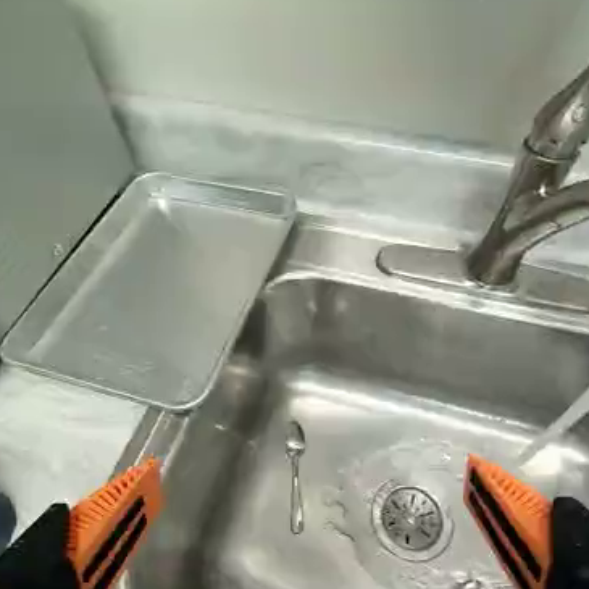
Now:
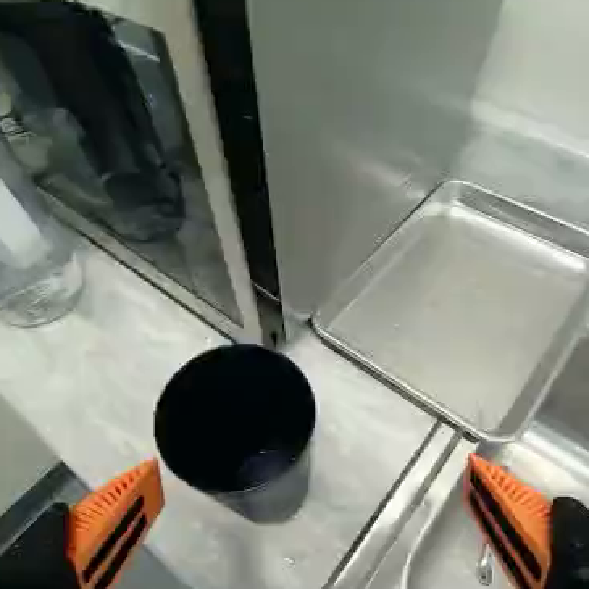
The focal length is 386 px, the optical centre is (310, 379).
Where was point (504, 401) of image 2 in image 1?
[206, 367]
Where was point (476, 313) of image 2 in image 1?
[180, 294]
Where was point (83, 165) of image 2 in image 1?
out of view
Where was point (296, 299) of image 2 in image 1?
out of view
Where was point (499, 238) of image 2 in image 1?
[199, 217]
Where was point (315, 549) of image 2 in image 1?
hidden
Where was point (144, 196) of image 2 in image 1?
out of view
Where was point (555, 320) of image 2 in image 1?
[252, 278]
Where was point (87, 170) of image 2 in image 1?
out of view
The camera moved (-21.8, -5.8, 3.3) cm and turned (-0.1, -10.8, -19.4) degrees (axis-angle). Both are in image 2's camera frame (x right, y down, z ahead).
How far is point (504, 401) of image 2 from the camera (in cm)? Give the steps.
Match in image 1: (206, 367)
Lens distortion: small
Corrected for the turn = (206, 367) rotated by (0.1, 10.8, 19.4) degrees = (289, 346)
Parallax in x = 289 − 504 = -215 px
Pixels from centre = 289 − 310 = -21 px
Depth = (focal length × move right − pixels from centre × move ahead) / parallax = (386 × (-21.8) − (-21) × 3.3) / (-215) = (-8414.8 − (-69.3)) / (-215) = -8345.5 / (-215) = 38.8 cm
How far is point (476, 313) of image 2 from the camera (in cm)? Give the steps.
Match in image 1: (180, 294)
Lens distortion: small
Corrected for the turn = (180, 294) rotated by (0.1, 10.8, 19.4) degrees = (290, 271)
Parallax in x = 290 − 476 = -186 px
Pixels from centre = 290 − 310 = -20 px
Depth = (focal length × move right − pixels from centre × move ahead) / parallax = (386 × (-21.8) − (-20) × 3.3) / (-186) = (-8414.8 − (-66)) / (-186) = -8348.8 / (-186) = 44.9 cm
